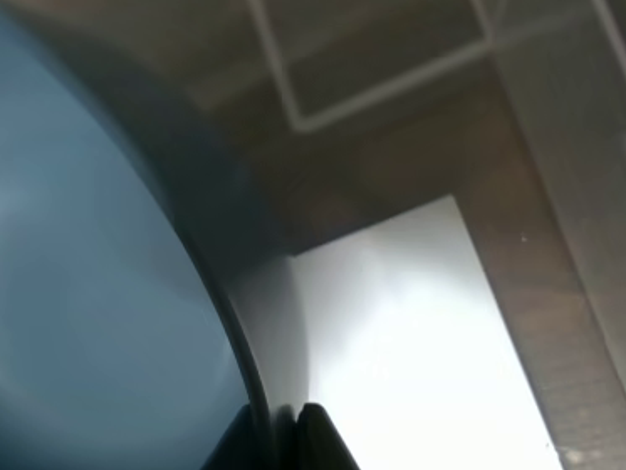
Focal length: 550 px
So how far away from us is the spot at pixel (579,266) in this picture?
=> Around 169mm.
How much distance separates the camera from the spot at pixel (202,7)?
=> That's 209mm.
I want to know how far the spot at pixel (76,360) is from the spot at pixel (579,266).
=> Roughly 152mm.
What's the z-distance of the spot at pixel (507,308) from the camera?
=> Estimated at 172mm.
